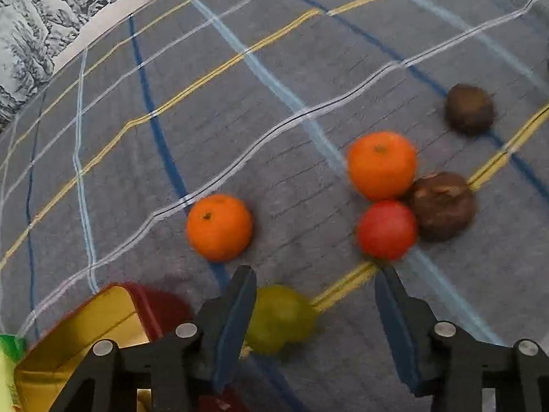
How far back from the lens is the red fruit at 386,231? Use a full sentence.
From where the picture was taken, the red fruit at 386,231 is about 14.1 centimeters away.
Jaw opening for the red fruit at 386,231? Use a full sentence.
From the image, the width of the red fruit at 386,231 is estimated at 2.9 centimeters.
